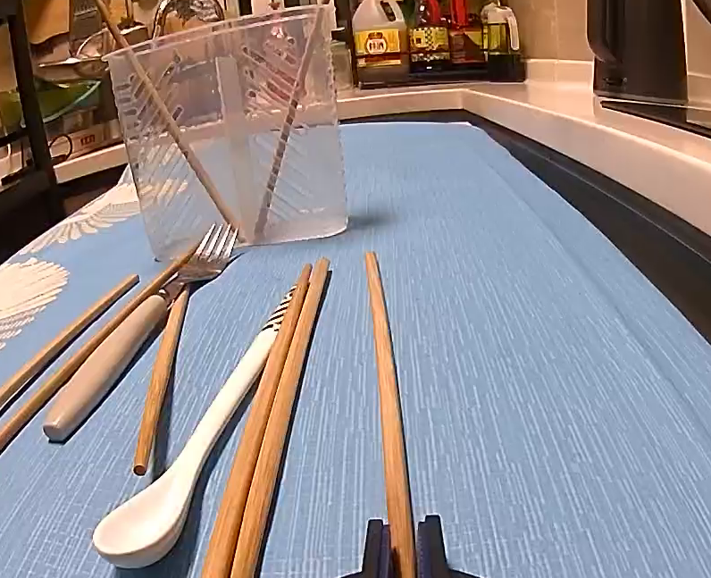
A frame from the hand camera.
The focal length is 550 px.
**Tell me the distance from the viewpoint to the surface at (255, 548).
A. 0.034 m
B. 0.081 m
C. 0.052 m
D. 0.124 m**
D

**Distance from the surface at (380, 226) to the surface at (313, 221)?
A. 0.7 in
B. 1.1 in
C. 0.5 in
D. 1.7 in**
D

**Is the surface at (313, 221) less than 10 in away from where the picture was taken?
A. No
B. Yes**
A

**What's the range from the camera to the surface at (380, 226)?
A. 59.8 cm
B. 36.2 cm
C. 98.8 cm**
B

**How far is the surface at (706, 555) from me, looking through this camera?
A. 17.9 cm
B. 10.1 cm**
B

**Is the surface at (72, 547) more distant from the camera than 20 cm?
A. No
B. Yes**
A

